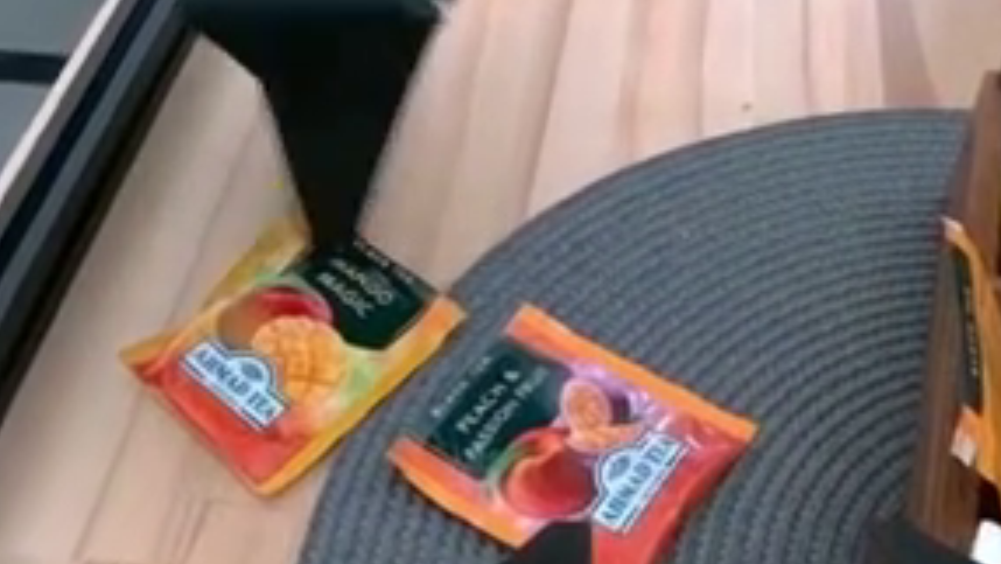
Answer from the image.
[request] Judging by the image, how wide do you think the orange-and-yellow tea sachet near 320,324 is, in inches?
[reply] 2.9 inches
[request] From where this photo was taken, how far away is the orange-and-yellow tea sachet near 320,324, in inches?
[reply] 12.6 inches
